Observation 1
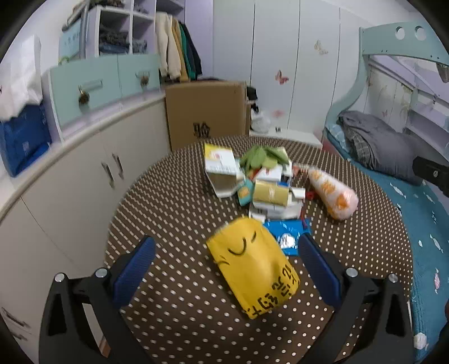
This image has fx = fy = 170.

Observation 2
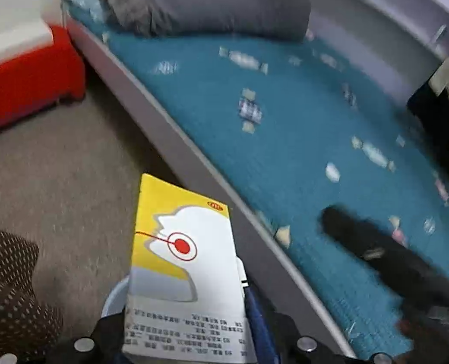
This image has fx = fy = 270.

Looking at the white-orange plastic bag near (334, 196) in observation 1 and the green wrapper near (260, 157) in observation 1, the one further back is the green wrapper.
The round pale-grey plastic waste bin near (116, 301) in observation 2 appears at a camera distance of 45.7 centimetres.
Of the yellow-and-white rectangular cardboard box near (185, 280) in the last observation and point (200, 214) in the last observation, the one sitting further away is point (200, 214) in the last observation.
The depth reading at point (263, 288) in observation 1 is 12.4 centimetres.
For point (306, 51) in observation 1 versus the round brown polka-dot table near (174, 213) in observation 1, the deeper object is point (306, 51) in observation 1.
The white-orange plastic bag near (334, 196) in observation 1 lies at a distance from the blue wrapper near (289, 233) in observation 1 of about 9.7 centimetres.
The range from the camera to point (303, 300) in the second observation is 42.5 centimetres.
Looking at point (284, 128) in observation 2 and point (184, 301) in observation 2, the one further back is point (284, 128) in observation 2.
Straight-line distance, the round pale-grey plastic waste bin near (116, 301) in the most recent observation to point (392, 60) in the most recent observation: 153.5 centimetres.
